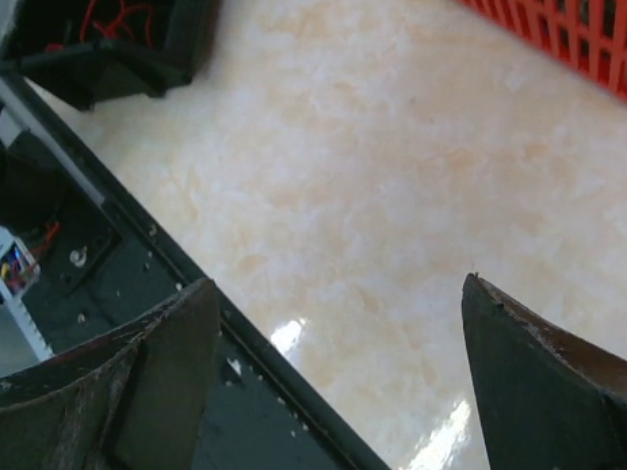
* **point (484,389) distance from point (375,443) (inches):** 8
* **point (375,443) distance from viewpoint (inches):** 13
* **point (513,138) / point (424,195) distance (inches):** 3
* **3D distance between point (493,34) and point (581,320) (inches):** 8
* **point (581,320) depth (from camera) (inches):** 11
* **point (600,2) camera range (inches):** 9
